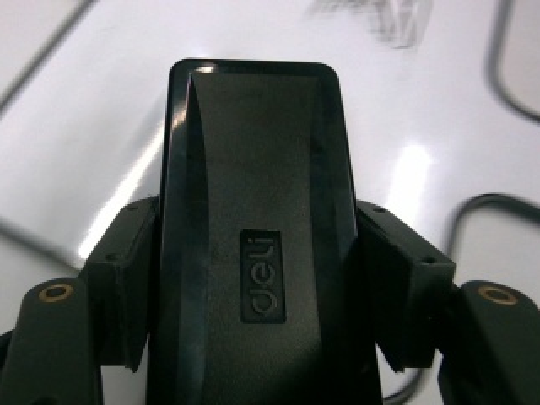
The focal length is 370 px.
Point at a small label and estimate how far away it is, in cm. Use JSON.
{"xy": [260, 242], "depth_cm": 7.9}
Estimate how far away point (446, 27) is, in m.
0.156
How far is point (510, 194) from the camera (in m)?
0.128
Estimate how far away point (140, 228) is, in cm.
7.8
